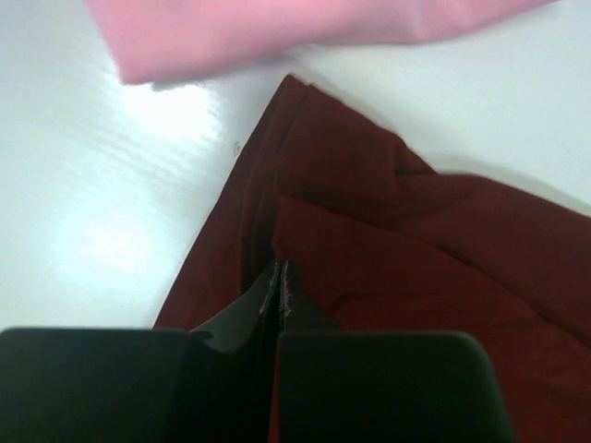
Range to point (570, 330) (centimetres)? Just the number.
23.3
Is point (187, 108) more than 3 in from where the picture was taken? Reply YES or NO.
YES
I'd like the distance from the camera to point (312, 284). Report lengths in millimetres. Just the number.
195
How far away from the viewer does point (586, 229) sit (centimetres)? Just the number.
21.2
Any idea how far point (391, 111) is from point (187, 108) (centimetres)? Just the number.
10.3
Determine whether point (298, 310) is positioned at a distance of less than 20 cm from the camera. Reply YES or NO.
YES
